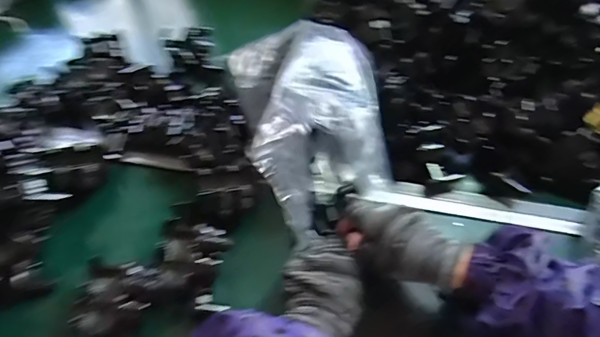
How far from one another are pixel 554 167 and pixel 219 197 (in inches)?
15.93

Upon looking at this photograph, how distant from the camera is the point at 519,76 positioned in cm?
49.8

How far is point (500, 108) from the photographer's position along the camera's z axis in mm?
474

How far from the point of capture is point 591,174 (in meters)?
0.481

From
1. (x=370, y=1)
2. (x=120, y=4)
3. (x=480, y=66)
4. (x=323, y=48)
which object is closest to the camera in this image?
(x=323, y=48)

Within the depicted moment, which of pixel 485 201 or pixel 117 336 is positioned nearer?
pixel 117 336

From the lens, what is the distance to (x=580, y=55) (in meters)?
0.473

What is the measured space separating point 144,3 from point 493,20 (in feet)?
2.735

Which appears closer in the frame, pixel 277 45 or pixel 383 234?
pixel 383 234

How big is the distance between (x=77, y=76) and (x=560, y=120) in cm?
65.3

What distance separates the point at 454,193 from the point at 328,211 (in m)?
0.165

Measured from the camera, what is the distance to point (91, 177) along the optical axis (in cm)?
44.6

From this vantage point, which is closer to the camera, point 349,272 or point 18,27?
point 349,272

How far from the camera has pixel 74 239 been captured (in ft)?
1.547

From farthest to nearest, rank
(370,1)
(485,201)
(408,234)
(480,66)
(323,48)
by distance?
(370,1)
(480,66)
(485,201)
(323,48)
(408,234)

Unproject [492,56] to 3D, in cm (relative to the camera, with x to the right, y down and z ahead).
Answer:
(28.1, -16.3, 56.0)

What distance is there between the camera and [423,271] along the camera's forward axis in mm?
334

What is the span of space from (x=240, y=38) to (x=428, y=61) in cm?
49.8

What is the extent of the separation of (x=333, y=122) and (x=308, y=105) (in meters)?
0.029

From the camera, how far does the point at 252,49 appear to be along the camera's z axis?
0.504m

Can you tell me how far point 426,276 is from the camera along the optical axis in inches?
13.16

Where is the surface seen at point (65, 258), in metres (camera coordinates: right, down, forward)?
(-0.283, 0.109, 0.464)

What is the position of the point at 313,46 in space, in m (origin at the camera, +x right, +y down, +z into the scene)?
(0.015, -0.135, 0.425)
